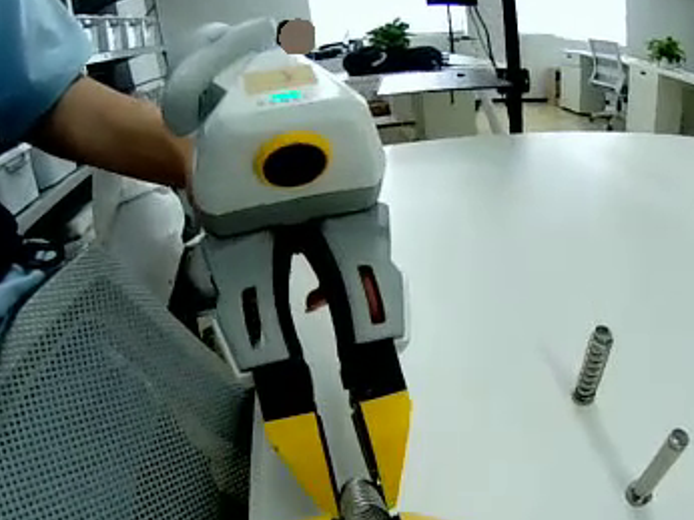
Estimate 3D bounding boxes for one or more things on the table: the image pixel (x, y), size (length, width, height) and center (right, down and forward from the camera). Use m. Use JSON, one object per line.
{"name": "metal bolt", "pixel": [642, 488], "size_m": [0.013, 0.010, 0.057], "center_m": [0.160, 0.105, 0.155]}

